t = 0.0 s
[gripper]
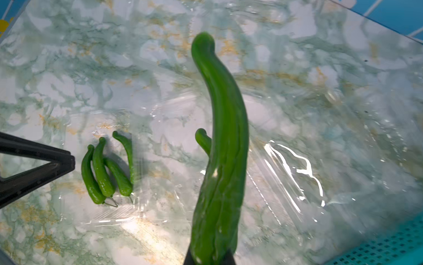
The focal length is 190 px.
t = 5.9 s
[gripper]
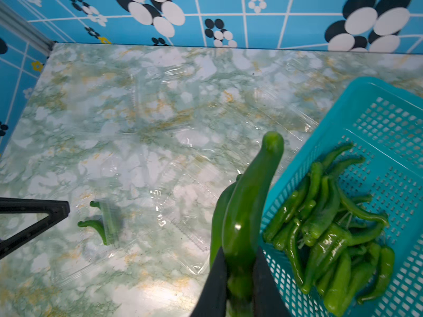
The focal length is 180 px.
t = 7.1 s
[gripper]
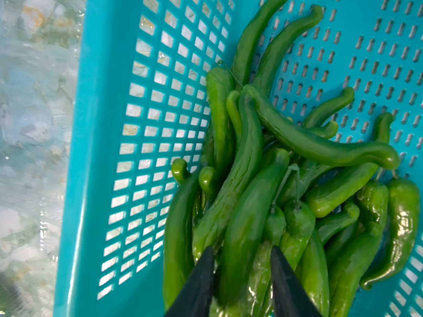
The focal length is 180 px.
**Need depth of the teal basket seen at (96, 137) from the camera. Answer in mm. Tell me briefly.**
About 94 millimetres from the camera.

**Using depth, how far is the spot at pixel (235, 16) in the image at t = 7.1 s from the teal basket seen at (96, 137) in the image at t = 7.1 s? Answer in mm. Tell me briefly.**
They're about 141 millimetres apart.

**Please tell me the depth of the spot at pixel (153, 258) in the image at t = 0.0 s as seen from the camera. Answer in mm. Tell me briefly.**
It's 304 millimetres away.

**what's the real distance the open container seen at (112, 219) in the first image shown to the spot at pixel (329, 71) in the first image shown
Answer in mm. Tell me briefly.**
About 455 millimetres.

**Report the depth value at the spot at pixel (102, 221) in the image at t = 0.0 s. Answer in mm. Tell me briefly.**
315 millimetres or so.

